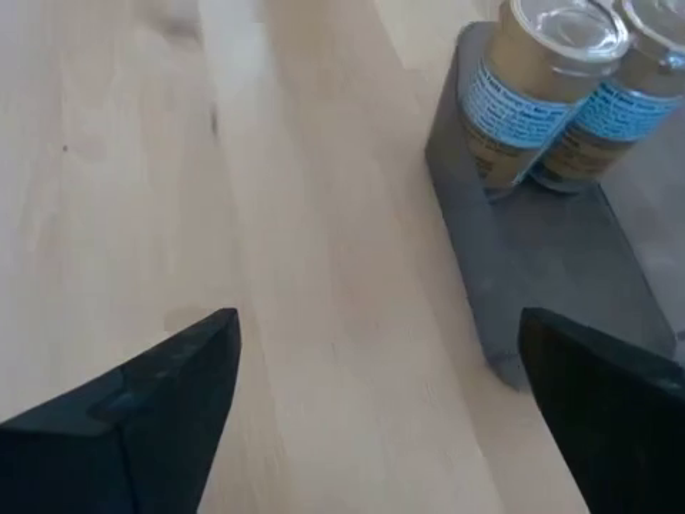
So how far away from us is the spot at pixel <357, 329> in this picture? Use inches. 9.8
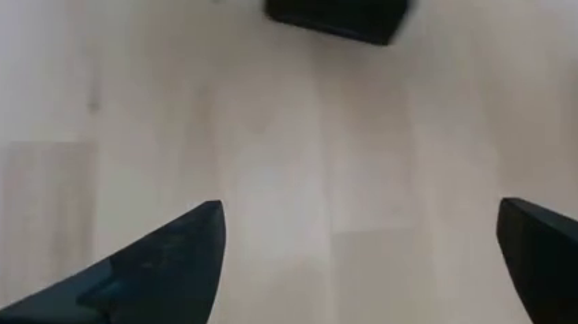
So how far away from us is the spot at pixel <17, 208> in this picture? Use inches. 6.6
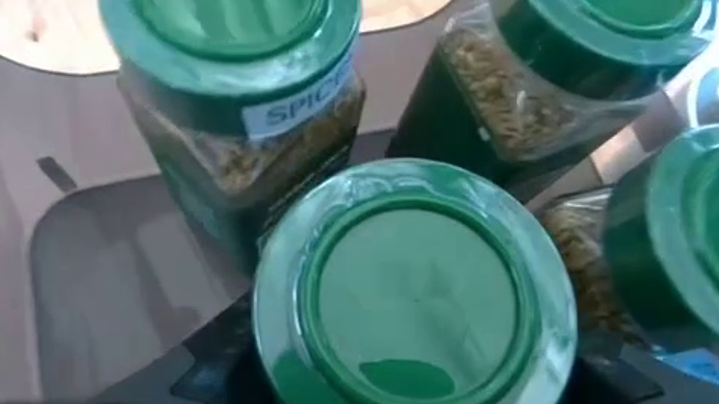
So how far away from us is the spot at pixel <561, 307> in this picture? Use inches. 2.8
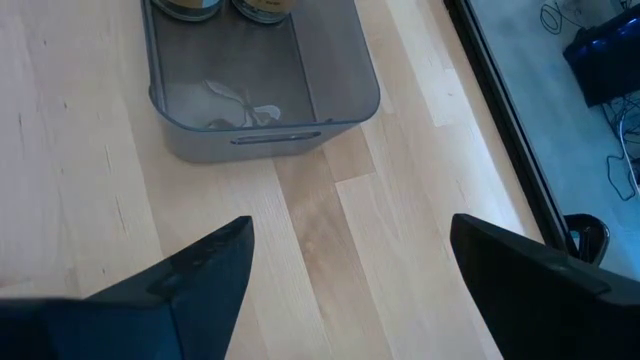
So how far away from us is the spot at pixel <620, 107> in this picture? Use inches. 79.7
